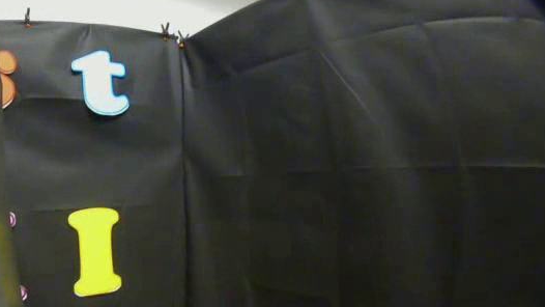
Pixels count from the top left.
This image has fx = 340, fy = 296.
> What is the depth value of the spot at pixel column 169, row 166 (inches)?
It's about 41.1 inches away.
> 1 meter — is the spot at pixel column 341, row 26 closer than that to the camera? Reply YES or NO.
YES
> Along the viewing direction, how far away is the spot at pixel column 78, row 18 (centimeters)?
Roughly 92.9 centimeters.
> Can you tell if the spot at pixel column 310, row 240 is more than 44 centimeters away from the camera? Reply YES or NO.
YES
